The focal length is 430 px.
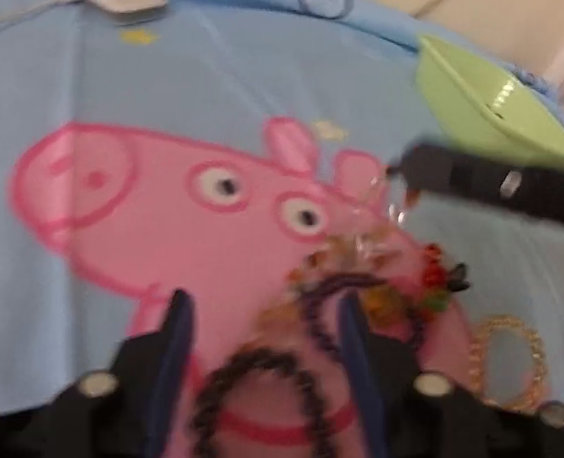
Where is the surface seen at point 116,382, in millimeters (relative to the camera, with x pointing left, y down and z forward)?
(32, 31, 77)

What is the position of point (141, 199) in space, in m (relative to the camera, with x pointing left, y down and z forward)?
(0.064, -0.013, 0.189)

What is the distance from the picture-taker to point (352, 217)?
237mm

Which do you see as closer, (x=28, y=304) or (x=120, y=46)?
(x=28, y=304)

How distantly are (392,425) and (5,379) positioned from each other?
0.122 meters

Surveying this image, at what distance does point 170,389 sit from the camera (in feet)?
0.278

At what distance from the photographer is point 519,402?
0.643 feet

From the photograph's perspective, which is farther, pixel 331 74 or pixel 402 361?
pixel 331 74

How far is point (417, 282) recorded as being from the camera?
0.224 metres

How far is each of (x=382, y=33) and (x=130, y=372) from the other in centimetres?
47.6

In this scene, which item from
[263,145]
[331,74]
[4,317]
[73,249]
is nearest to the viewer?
[4,317]

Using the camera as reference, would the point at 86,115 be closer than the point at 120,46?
Yes

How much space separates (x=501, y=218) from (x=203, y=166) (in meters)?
0.235

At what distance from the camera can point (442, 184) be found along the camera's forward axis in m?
0.137

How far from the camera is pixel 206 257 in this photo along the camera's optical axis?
183 millimetres

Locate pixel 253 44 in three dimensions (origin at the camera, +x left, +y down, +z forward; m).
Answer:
(0.023, -0.153, 0.332)

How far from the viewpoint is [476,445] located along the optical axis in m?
0.061

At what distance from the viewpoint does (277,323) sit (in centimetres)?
17.6

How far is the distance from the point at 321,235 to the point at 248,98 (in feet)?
0.375

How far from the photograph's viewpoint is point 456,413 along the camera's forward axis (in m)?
0.070

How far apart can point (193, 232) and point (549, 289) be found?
261mm

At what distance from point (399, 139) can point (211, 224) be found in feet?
0.623

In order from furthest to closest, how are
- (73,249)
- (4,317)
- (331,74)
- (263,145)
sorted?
1. (331,74)
2. (263,145)
3. (73,249)
4. (4,317)
